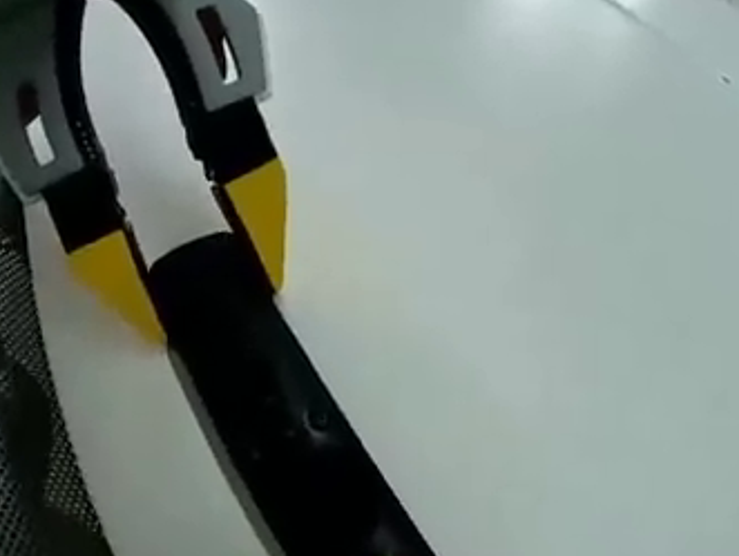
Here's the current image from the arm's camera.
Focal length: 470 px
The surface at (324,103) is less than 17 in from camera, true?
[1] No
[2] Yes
2
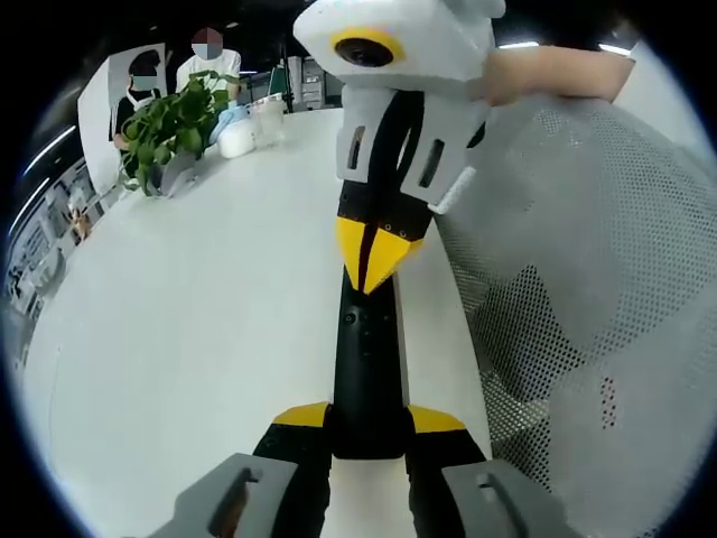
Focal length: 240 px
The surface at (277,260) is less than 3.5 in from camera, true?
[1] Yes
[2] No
2
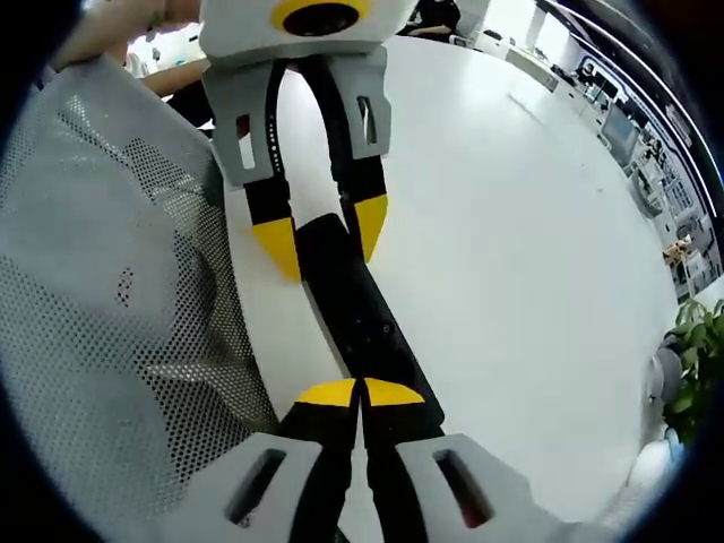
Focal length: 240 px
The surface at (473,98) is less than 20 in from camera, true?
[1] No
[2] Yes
2
